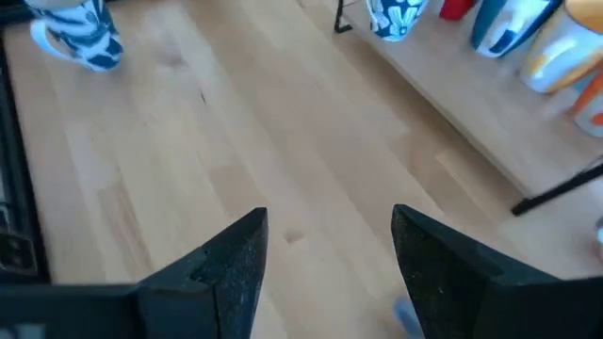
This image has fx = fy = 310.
Are the gripper fingertips closer than 30 cm to the yellow mug? Yes or no? No.
